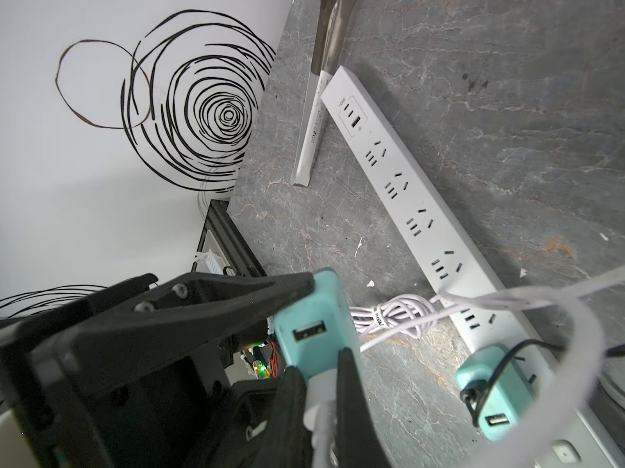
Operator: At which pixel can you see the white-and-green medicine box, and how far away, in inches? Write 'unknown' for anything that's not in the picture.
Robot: unknown
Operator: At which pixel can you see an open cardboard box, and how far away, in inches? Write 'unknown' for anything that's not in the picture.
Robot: unknown
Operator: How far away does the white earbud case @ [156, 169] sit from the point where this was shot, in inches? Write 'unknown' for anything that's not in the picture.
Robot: unknown
